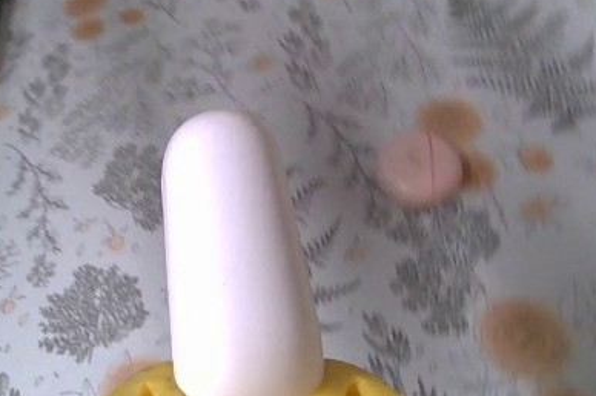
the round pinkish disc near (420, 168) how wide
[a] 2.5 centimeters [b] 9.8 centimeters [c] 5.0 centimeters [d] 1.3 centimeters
c
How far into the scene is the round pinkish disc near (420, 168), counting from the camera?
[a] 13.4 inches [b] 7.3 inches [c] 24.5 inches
a
